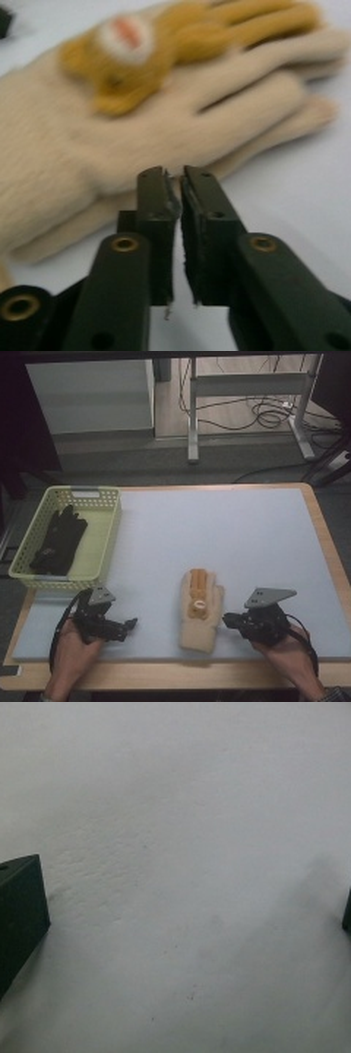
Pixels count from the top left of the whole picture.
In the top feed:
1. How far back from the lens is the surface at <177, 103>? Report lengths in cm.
14.2 cm from the camera.
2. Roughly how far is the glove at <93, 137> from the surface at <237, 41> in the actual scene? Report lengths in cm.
Around 8.4 cm.
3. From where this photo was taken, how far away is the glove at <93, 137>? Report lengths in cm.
I'd say 13.3 cm.
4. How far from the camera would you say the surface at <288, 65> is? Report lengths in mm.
The surface at <288, 65> sits about 170 mm away.
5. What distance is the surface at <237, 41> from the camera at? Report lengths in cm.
About 15.6 cm.
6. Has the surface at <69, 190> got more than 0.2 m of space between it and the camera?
No
